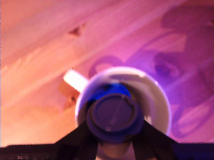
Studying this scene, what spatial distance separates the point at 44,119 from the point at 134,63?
14.7 cm

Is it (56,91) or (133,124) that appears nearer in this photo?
(133,124)

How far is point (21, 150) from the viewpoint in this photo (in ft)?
0.183

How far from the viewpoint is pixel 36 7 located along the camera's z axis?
0.225m

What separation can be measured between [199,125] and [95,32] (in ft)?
0.654

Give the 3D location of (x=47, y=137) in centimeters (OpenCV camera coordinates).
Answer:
(-7.8, 7.3, 19.8)

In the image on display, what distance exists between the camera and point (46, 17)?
223 millimetres

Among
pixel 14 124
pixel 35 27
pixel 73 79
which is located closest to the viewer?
pixel 73 79

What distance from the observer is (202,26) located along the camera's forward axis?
235mm

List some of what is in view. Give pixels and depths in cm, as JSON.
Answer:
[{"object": "dark capsule", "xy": [114, 115], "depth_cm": 8.4}]

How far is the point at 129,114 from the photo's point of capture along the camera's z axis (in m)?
0.084

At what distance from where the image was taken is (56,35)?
220 millimetres

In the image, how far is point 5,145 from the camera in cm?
19.3

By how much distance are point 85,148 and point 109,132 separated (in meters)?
0.020

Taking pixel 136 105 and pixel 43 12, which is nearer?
pixel 136 105

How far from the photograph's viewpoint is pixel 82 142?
0.080 m

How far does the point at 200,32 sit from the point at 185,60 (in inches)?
2.06

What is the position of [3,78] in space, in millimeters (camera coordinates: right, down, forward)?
(-142, -5, 206)
